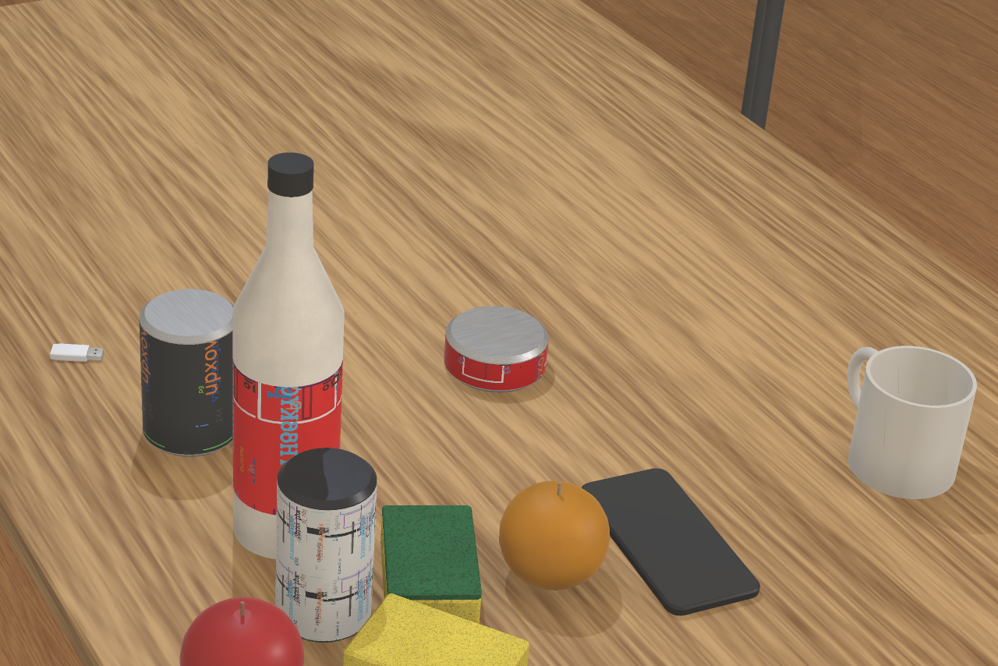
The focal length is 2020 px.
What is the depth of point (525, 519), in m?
1.41
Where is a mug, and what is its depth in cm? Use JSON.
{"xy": [905, 430], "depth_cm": 152.9}
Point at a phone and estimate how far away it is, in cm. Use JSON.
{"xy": [672, 543], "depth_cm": 148.1}
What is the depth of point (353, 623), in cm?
137.3
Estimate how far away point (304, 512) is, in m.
1.31
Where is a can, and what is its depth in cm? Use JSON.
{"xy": [325, 543], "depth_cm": 132.5}
